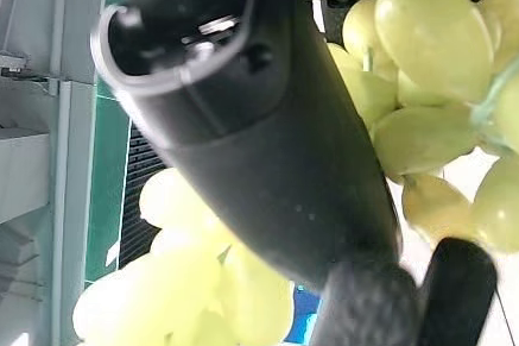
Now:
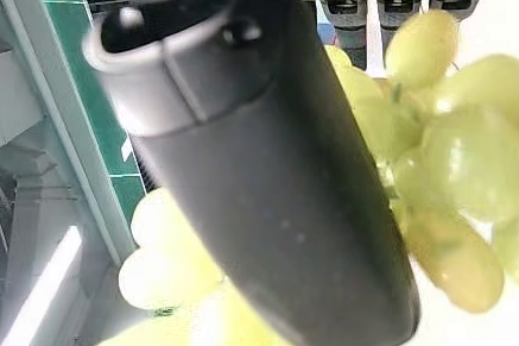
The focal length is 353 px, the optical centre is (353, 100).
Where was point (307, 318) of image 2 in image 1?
moved
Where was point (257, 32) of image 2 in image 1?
moved
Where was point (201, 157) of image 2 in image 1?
moved
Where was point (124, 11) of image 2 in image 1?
on the gripper
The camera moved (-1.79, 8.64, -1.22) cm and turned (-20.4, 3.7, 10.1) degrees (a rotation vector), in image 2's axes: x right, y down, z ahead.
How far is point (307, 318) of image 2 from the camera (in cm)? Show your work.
In image 1: it moved, so can't triangulate
Depth ≈ 7.2 cm
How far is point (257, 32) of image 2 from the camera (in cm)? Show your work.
In image 1: it moved, so can't triangulate
Depth ≈ 5.1 cm
